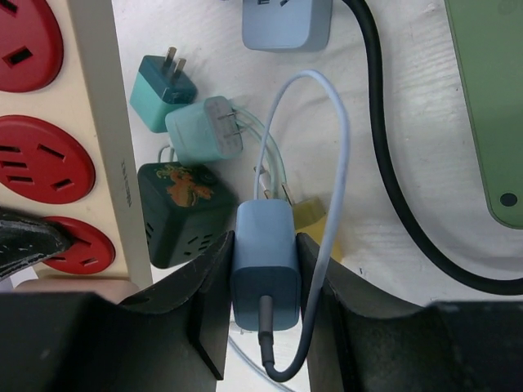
If the image were flipped left-to-right, on which side of the yellow plug would the red outlet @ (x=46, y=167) be, left or right?
Answer: Right.
Would pushing the yellow plug to the left, as seen from the camera, move it toward the red outlet?
Answer: Yes.
A robot reported the yellow plug as the less distant object compared with the red outlet. Was that report accurate?
Answer: No.
